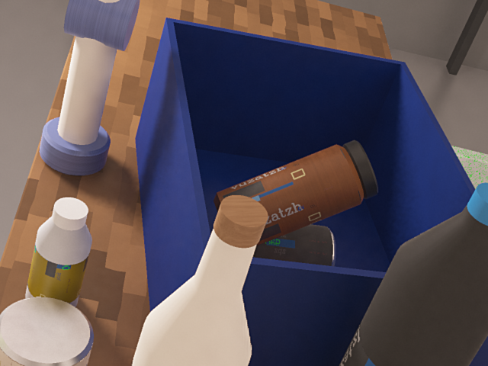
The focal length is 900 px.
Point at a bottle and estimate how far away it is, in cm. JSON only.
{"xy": [61, 253], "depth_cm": 79.5}
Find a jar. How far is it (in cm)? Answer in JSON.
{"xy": [309, 188], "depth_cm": 85.0}
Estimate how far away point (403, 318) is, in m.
0.652
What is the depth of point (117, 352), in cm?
82.8
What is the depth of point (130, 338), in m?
0.846
